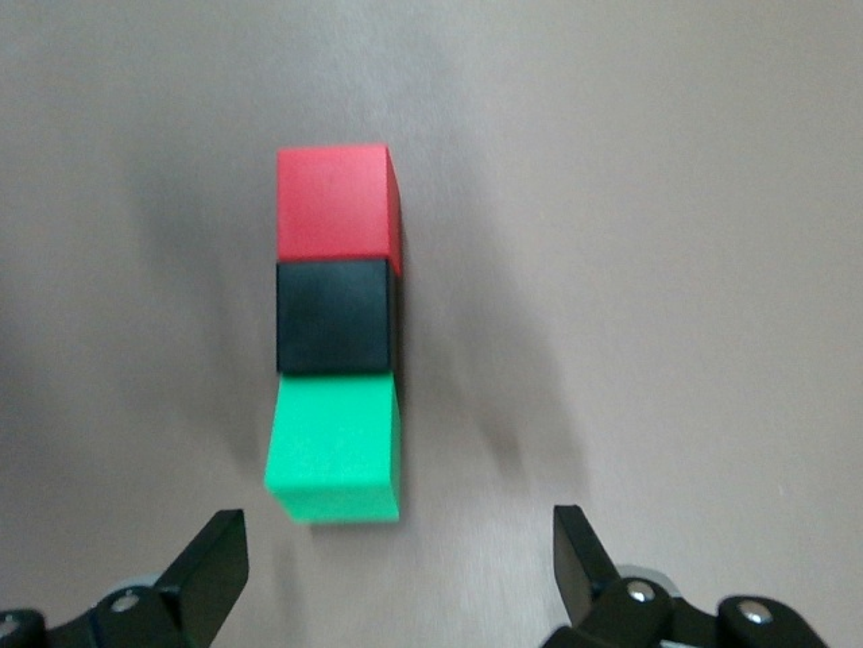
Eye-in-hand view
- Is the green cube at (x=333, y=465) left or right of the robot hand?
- It's left for the green cube at (x=333, y=465).
